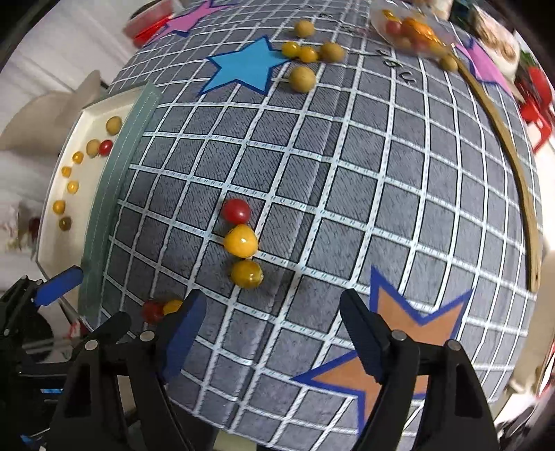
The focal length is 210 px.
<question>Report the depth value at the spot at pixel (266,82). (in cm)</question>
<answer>About 18.0 cm</answer>
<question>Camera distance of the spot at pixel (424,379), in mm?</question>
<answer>About 117 mm</answer>
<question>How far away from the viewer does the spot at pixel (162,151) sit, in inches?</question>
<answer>About 7.6 in</answer>
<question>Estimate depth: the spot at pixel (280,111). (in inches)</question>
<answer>About 6.8 in</answer>
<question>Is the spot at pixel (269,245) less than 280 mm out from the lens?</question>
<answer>Yes</answer>
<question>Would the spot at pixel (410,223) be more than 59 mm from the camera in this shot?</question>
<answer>Yes</answer>
